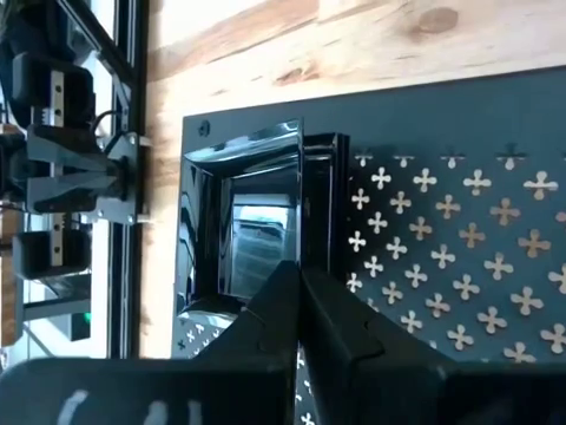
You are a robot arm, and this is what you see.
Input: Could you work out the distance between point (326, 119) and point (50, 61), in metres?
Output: 0.292
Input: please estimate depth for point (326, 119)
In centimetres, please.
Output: 15.5
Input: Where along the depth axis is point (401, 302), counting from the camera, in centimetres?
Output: 13.4
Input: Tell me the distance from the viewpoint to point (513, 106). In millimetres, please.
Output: 110
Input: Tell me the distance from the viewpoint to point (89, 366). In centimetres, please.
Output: 3.3
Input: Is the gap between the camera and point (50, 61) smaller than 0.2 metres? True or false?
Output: False
